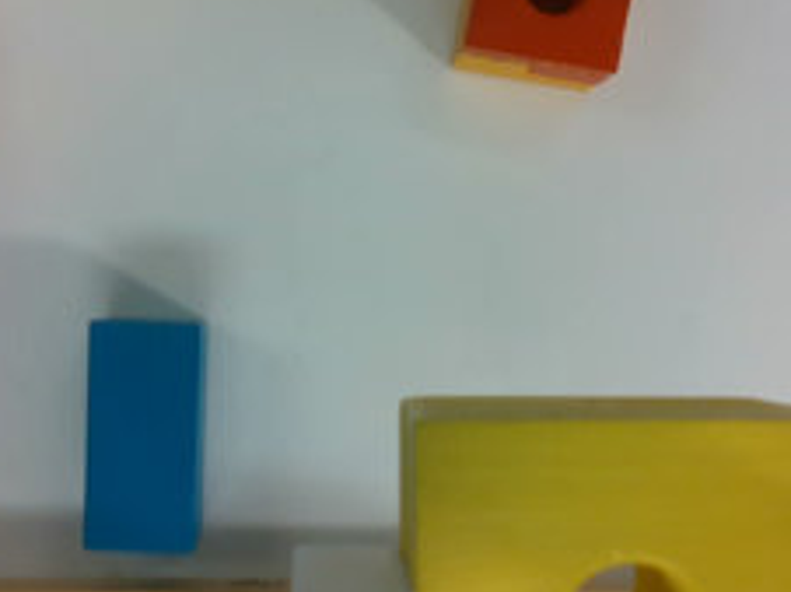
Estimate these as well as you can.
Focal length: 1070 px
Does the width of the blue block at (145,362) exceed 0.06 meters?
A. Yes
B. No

B

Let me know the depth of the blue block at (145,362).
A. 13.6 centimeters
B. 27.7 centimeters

B

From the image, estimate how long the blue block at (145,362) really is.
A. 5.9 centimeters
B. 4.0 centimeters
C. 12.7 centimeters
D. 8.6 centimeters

A

